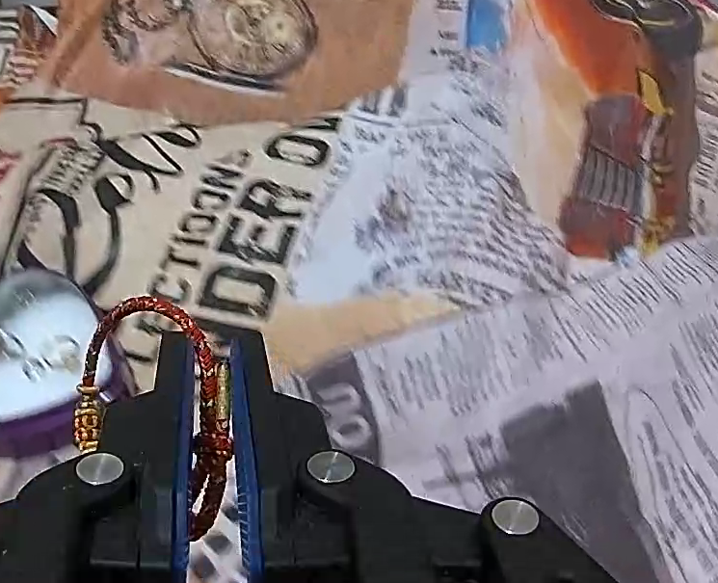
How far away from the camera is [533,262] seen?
1.008ft

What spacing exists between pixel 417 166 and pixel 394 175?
1.7cm

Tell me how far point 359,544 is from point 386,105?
1.220 feet

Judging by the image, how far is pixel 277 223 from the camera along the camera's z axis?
33.6cm

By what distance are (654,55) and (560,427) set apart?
42.4cm

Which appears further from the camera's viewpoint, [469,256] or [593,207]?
[593,207]

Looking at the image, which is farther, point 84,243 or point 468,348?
point 84,243

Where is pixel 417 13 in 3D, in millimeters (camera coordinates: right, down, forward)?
(78, -303, 613)

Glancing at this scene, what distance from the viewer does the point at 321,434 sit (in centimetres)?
9.6

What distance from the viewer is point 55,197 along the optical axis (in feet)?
1.143

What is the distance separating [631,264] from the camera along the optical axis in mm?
321

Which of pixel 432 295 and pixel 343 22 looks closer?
pixel 432 295

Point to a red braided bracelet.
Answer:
(157,340)

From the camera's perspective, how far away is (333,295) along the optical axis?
11.97 inches

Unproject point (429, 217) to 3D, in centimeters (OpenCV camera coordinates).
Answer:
(3.9, -3.9, 32.1)

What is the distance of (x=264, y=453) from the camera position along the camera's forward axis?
0.088 m

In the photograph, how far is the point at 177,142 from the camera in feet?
1.421

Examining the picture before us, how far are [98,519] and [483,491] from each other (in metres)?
0.196
